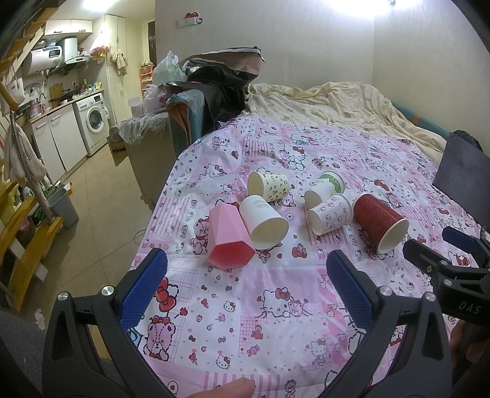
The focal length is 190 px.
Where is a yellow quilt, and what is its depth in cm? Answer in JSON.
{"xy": [337, 103], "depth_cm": 119.2}
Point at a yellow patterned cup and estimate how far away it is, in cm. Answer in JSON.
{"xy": [269, 185], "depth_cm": 36.8}
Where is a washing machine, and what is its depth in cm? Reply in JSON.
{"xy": [91, 122], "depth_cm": 180.8}
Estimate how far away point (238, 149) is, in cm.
57.1
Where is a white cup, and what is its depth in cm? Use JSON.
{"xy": [264, 221], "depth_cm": 28.2}
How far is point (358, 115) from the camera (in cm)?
110.7
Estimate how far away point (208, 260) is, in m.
0.255
